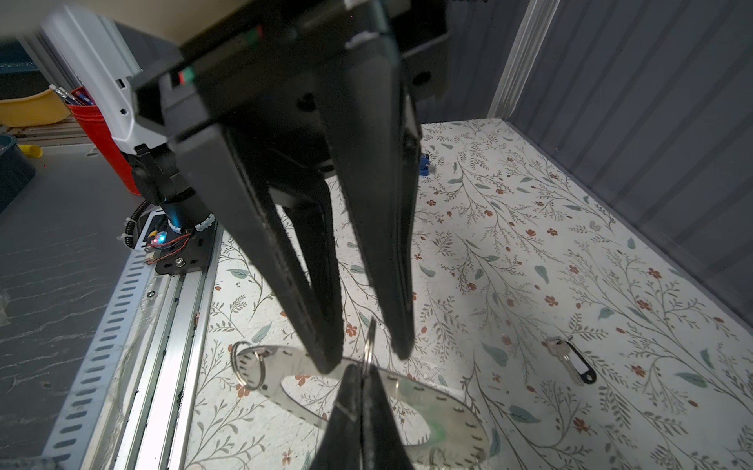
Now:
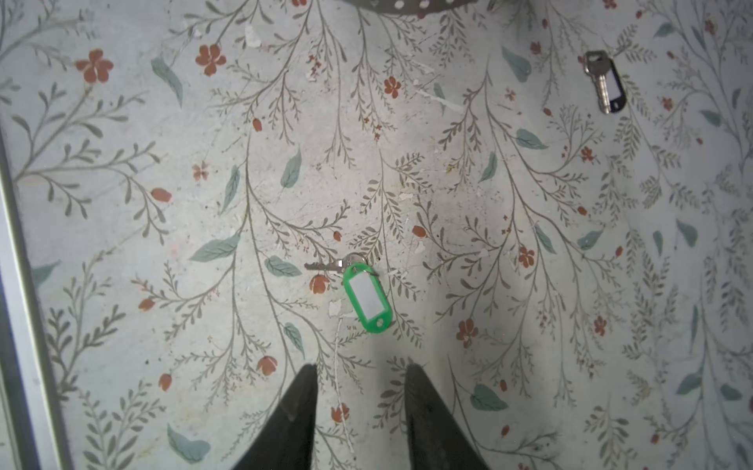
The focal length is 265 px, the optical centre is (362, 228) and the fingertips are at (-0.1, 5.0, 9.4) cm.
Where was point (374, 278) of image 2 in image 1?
out of view
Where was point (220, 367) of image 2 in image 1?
out of view
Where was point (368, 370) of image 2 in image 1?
out of view
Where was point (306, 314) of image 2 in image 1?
out of view
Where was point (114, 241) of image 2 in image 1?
out of view
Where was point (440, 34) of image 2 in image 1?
[437, 340]
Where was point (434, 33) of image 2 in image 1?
[433, 340]
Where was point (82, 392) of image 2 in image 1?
out of view
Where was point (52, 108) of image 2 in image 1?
[217, 415]
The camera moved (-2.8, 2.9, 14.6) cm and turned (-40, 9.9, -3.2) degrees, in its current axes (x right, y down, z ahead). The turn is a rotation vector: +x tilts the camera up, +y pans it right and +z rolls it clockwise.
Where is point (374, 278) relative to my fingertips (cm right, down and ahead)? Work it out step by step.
Same point in image 1: out of view, so can't triangulate
Depth ≈ 18.0 cm
Right of the camera ≈ 0.8 cm
Down from the camera ≈ 3.2 cm
Offset = (right, down, depth) - fingertips = (0.8, 3.2, 18.0) - (-0.1, 5.0, 9.4) = (0.9, -1.8, 8.6) cm
Between the fingers? no
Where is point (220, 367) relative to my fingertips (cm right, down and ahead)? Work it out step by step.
Same point in image 1: out of view, so can't triangulate
Depth ≈ 16.2 cm
Right of the camera ≈ -8.7 cm
Down from the camera ≈ 8.0 cm
Offset = (right, down, depth) - fingertips = (-8.7, 8.0, 16.2) - (-0.1, 5.0, 9.4) = (-8.6, 3.0, 6.8) cm
Between the fingers? no
